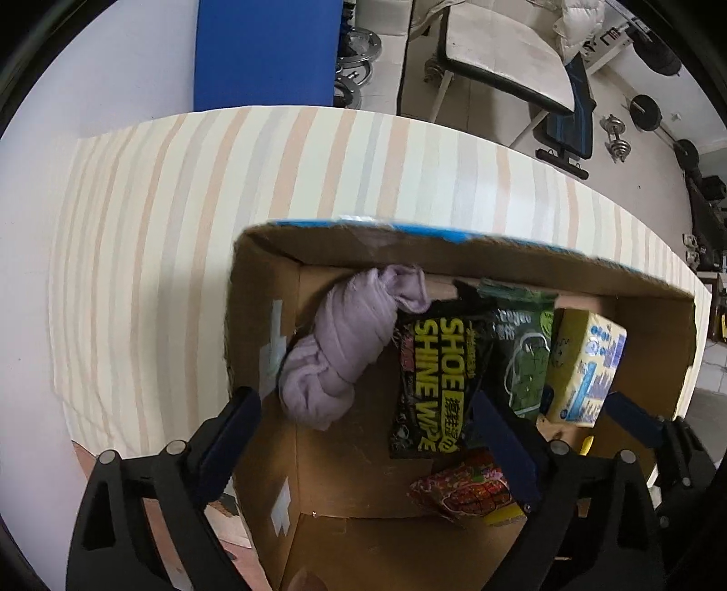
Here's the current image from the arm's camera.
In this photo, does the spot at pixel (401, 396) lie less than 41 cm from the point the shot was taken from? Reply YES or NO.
YES

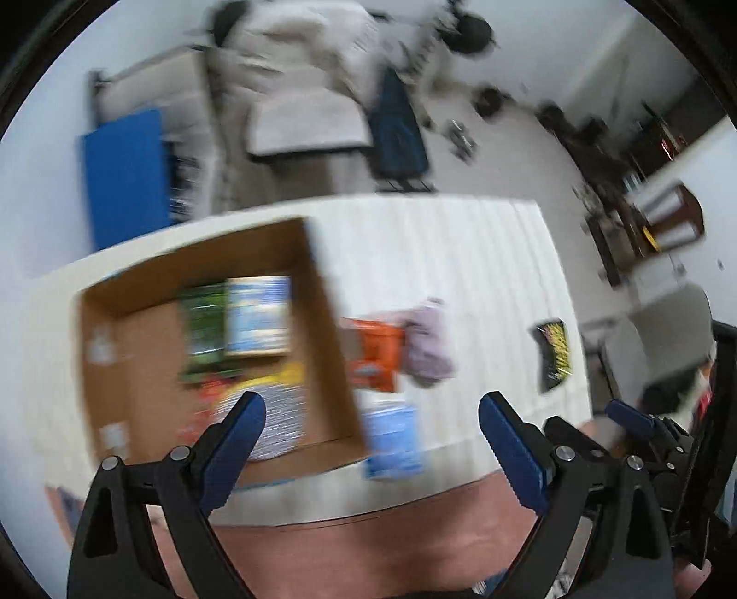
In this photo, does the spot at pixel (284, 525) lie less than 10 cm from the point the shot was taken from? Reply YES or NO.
NO

